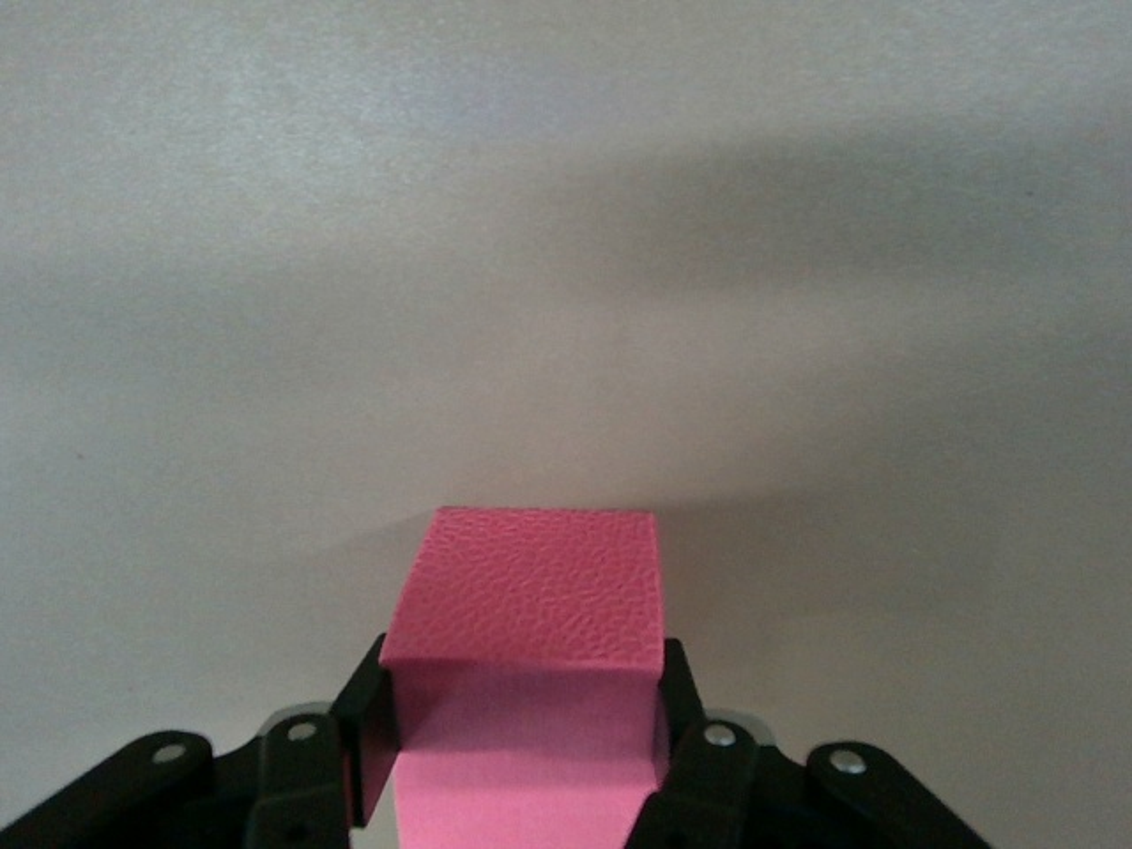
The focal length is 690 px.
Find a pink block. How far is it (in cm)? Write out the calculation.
Position in the image: (524, 650)
Endpoints: (393, 678), (658, 678)
Size in pixels = 658 - 393 = 265 px
Actual size ≈ 5.3 cm
Depth = focal length * actual size / size in pixels = 690 * 5.3 / 265 = 13.8 cm
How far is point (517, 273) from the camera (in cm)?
16.5
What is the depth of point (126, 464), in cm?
19.0
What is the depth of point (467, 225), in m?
0.161
